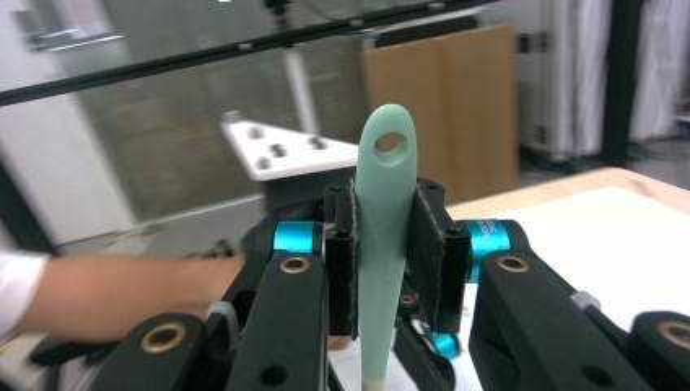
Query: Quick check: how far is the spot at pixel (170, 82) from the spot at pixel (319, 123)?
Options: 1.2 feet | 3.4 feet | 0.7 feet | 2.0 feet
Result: 3.4 feet
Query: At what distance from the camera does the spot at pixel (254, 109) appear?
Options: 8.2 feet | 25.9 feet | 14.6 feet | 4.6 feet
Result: 8.2 feet
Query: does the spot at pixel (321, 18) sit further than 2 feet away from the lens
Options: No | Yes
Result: Yes
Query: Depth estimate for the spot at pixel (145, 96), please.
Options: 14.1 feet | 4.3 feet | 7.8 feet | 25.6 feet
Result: 7.8 feet
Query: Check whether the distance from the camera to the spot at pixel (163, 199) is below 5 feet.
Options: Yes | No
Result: No
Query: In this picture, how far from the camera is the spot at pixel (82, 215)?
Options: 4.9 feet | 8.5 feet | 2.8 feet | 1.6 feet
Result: 8.5 feet
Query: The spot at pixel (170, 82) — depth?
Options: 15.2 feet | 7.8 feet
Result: 7.8 feet
